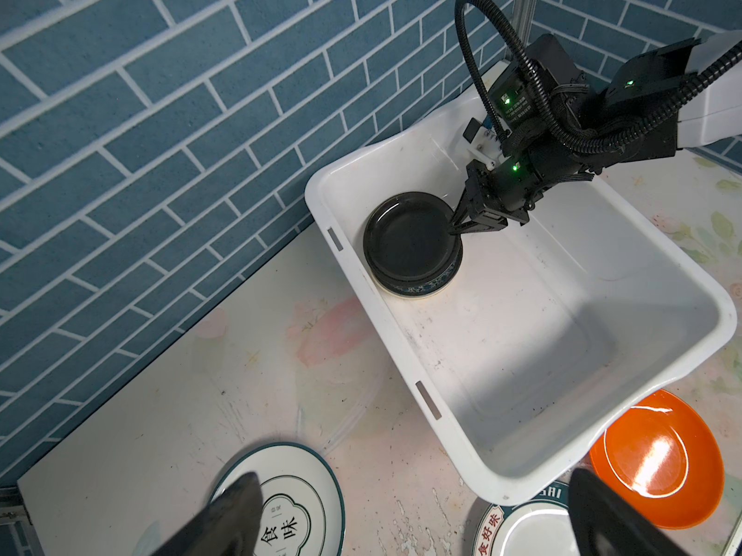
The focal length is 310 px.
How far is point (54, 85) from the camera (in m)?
0.268
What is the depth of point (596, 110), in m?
0.281
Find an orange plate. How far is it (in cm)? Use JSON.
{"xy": [655, 454], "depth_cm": 39.0}
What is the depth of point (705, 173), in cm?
55.0
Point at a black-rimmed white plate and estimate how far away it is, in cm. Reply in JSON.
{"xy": [302, 518], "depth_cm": 39.1}
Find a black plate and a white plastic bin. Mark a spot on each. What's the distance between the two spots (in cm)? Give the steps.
Black plate: at (413, 255), depth ≈ 48.2 cm
White plastic bin: at (578, 313), depth ≈ 46.1 cm
Difference in the image plane ≈ 25.7 cm
Depth difference = 48.2 - 46.1 = 2.1 cm
Distance = sqrt(difference in the image plane^2 + depth difference^2) = sqrt(25.7^2 + 2.1^2) = 25.8 cm
